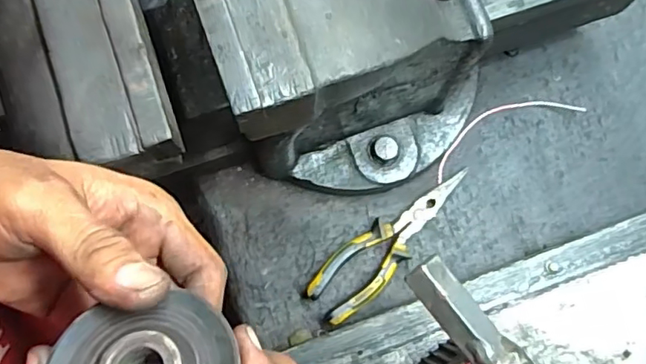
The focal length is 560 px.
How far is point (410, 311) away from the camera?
51.1 centimetres

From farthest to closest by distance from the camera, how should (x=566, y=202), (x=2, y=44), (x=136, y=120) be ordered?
1. (x=566, y=202)
2. (x=2, y=44)
3. (x=136, y=120)

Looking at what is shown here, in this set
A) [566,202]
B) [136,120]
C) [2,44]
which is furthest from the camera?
[566,202]

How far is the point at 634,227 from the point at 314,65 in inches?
15.56

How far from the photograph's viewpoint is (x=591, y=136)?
57.5cm

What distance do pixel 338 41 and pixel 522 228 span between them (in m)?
0.339

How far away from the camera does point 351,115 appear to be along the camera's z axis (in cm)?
46.7

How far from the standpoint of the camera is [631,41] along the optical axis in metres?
0.599

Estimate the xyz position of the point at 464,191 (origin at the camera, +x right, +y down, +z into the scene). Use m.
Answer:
(0.142, 0.009, 0.557)

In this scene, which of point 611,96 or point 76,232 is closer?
point 76,232

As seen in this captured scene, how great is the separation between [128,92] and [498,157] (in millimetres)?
398

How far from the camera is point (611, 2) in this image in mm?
505

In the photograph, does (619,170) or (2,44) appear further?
(619,170)

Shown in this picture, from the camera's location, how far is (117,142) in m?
0.280

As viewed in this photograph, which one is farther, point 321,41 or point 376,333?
point 376,333

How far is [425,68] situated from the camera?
40.9 centimetres

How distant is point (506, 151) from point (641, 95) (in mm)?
163

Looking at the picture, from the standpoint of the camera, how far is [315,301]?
537mm

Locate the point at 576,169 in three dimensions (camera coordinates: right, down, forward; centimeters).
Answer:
(25.8, -1.2, 56.7)

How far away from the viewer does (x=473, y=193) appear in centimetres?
55.8

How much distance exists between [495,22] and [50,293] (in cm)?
36.1

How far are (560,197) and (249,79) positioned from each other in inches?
15.69

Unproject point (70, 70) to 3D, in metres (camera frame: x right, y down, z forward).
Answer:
(-0.130, -0.057, 0.287)
